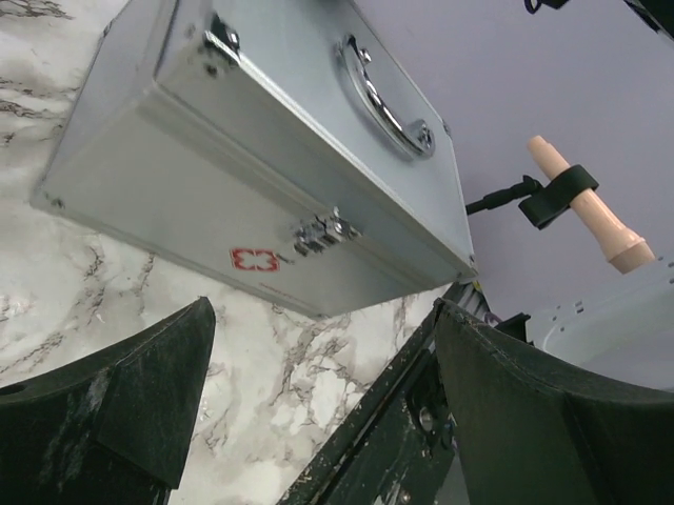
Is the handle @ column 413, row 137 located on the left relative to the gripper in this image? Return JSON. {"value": false}
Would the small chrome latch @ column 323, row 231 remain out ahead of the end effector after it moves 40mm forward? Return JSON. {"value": true}
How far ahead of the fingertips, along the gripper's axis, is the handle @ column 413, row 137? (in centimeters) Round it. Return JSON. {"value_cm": 16}
